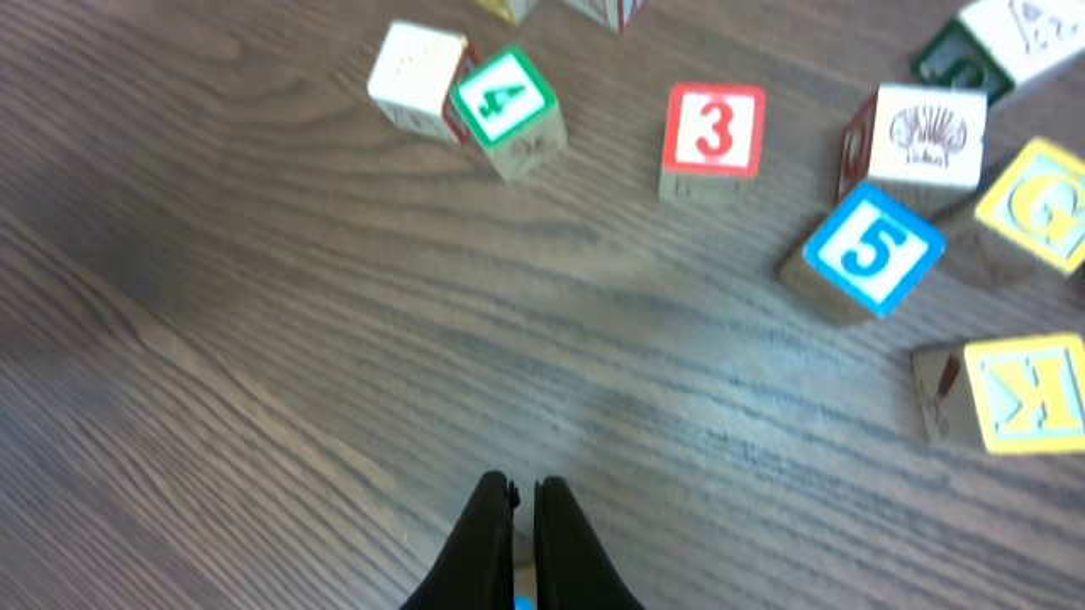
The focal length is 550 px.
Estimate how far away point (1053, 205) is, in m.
0.154
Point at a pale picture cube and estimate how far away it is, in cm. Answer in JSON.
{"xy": [502, 99], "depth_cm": 18.8}
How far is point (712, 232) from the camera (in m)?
0.200
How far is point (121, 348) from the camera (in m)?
0.234
